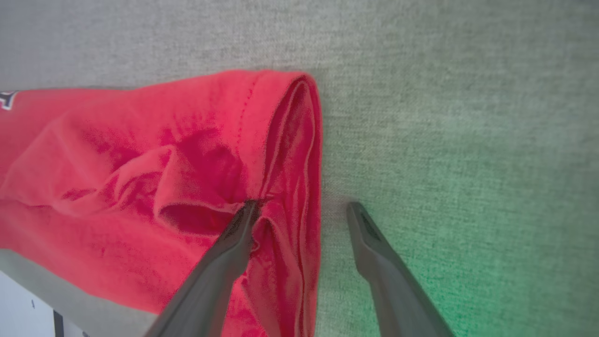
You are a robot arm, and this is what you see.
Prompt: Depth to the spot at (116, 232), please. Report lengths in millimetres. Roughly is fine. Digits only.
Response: 140

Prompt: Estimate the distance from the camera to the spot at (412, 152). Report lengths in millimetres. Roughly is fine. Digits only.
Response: 81

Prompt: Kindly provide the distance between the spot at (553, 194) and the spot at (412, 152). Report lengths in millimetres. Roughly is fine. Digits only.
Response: 43

